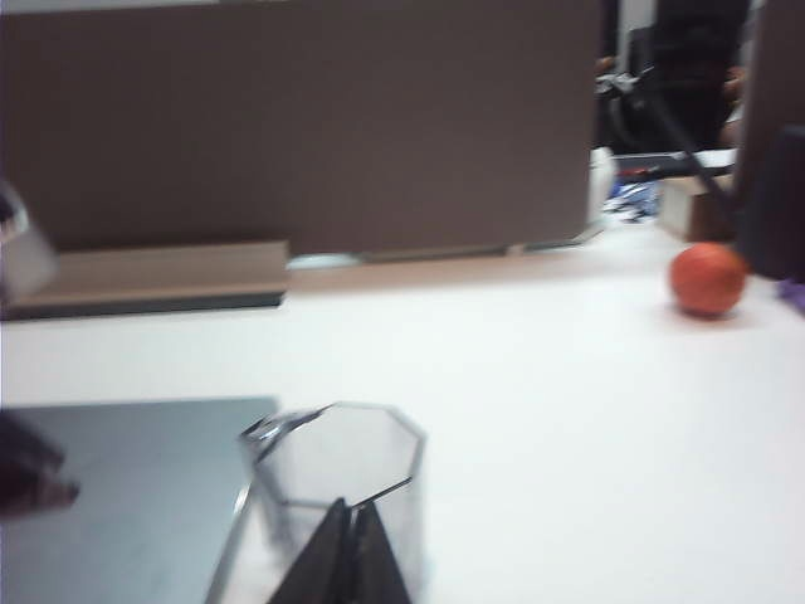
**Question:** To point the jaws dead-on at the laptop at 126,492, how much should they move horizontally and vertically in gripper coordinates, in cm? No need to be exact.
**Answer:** Left: 18 cm; down: 22 cm.

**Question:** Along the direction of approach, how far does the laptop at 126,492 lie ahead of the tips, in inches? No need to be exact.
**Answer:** Approx. 7 in.

